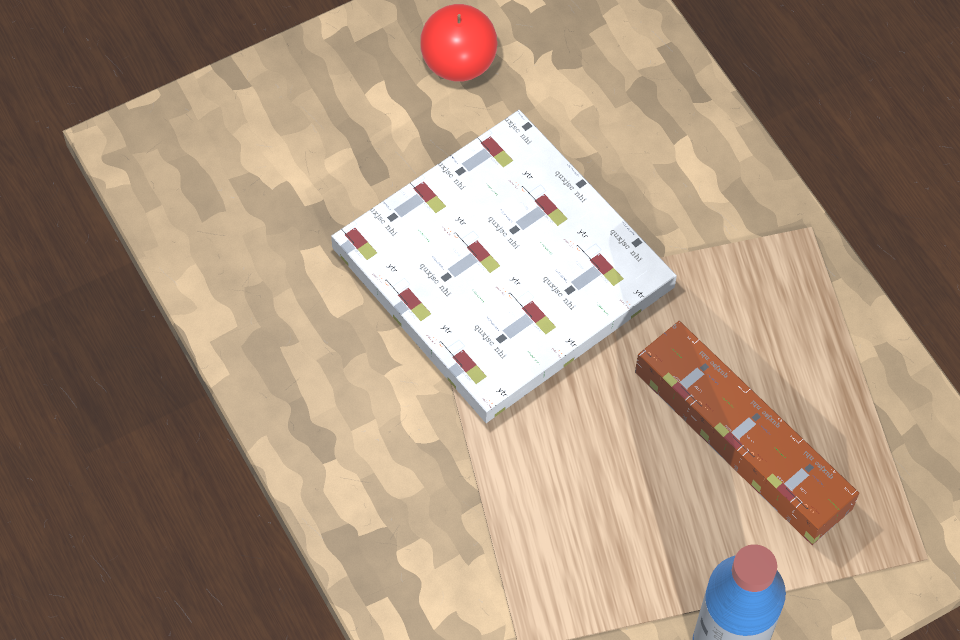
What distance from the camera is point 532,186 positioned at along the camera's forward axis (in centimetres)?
186.3

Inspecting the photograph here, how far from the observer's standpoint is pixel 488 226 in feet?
6.05

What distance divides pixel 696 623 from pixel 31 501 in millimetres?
1032

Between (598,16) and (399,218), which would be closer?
(399,218)

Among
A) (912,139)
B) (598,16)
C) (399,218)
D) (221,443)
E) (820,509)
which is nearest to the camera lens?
(820,509)

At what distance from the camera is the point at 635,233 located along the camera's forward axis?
6.050 feet

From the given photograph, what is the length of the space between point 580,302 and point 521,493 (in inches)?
6.49

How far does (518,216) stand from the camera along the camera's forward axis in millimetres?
1850

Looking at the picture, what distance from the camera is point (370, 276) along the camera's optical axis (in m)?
1.82

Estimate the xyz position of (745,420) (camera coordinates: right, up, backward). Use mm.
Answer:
(205, -78, -1755)

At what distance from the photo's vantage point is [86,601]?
7.979 ft

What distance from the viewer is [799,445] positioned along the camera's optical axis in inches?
68.74

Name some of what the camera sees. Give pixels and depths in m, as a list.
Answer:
- box (746, 432): 1.750 m

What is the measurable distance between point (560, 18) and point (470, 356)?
35.0 centimetres

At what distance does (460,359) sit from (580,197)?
0.18 m

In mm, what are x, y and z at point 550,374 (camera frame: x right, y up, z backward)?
(56, -43, -1803)

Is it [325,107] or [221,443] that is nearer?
[325,107]

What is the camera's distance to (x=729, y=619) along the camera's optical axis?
5.227ft
